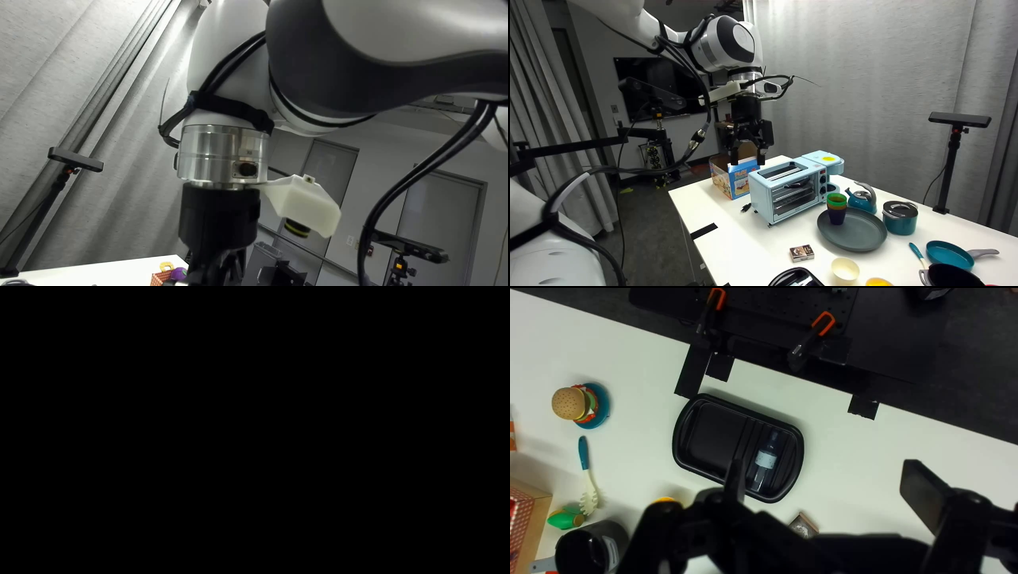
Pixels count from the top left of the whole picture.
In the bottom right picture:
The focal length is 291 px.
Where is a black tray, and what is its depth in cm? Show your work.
Position in the image: (708, 437)
Endpoints: (675, 424), (799, 471)
Span in pixels = √((799 - 675)² + (471 - 424)²) = 133 px
Physical span ≈ 25.8 cm
Depth = focal length × physical span / span in pixels = 291 × 25.8 / 133 = 56.4 cm
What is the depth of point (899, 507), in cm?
53.1
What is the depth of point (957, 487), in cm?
51.5
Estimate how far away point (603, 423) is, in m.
0.63
